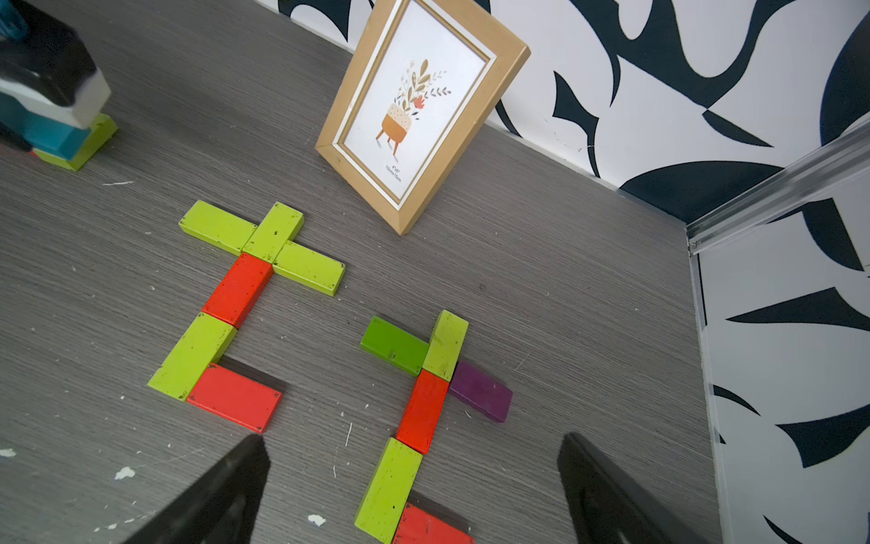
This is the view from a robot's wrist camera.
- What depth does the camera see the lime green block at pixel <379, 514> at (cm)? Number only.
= 22.5
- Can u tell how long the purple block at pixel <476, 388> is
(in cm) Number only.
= 5.9
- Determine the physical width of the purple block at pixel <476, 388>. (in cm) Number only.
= 3.1
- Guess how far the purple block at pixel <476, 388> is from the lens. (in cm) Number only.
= 28.1
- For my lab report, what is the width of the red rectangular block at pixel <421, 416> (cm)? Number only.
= 2.9
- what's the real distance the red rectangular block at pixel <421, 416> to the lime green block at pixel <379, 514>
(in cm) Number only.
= 7.0
